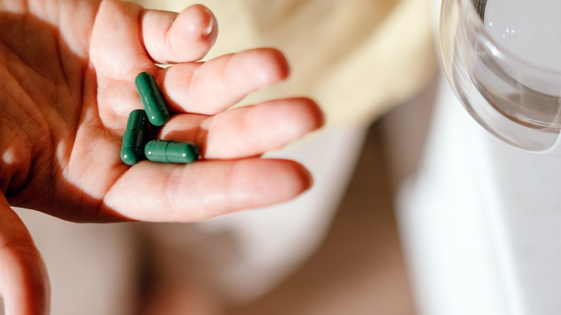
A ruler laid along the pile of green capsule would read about 3.4 cm.
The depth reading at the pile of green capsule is 43.5 cm.
